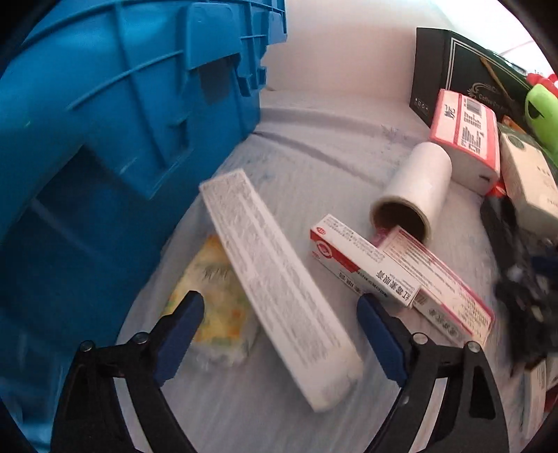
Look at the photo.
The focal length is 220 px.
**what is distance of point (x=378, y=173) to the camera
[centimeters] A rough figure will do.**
13 centimeters

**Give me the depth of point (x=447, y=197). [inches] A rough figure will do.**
4 inches

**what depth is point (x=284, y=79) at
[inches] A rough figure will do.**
12 inches

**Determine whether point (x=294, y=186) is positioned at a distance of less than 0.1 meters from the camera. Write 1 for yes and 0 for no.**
0

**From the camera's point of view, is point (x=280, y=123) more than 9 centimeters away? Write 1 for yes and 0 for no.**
1

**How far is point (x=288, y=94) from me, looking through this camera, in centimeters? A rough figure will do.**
24 centimeters

